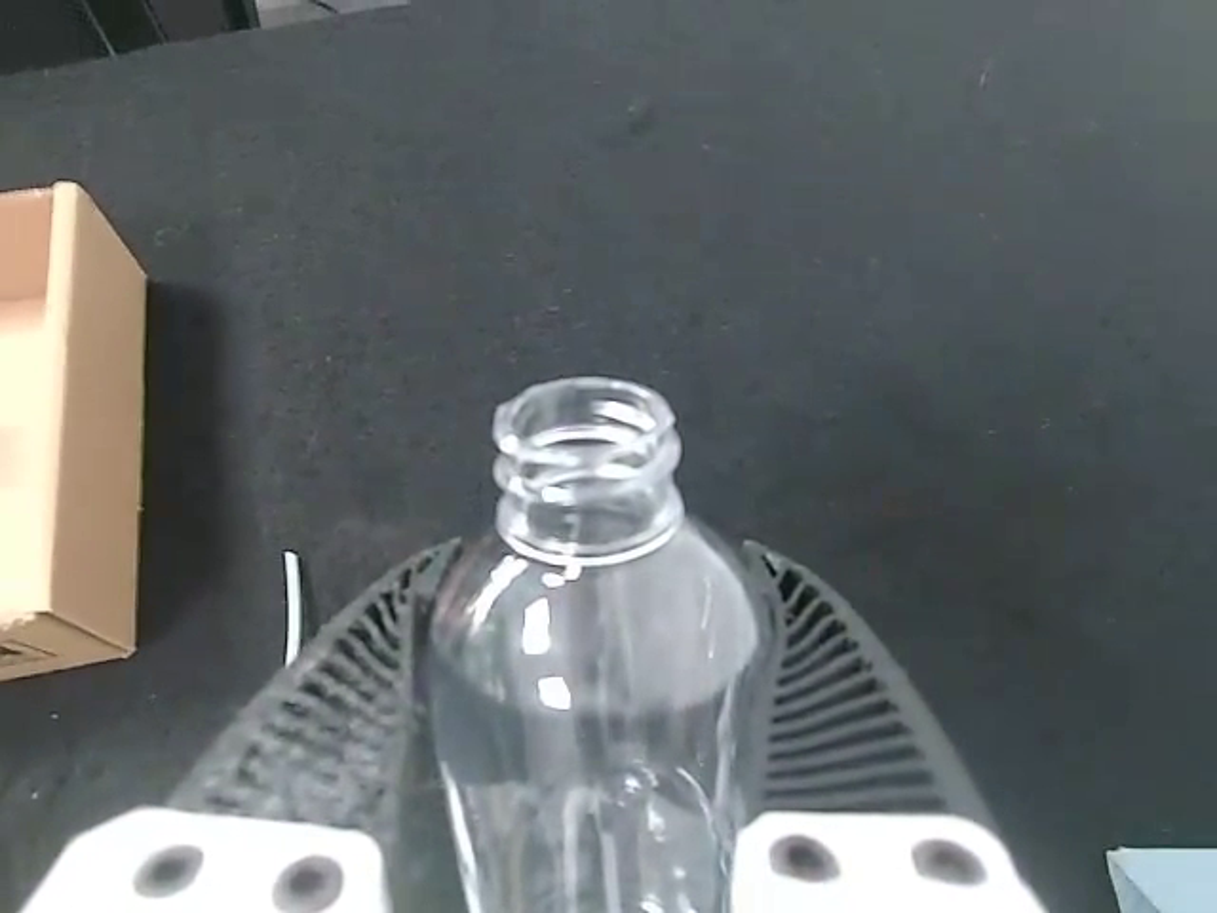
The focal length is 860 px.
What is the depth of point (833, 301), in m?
0.334
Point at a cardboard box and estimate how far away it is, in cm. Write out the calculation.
Pixel: (69, 276)
Edge pixels: (73, 185), (73, 664)
Span in the image = 664 - 185 = 479 px
Actual span ≈ 16.1 cm
Depth = focal length * actual span / span in the image = 860 * 16.1 / 479 = 28.9 cm
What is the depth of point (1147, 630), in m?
0.277
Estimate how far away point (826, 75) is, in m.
0.386
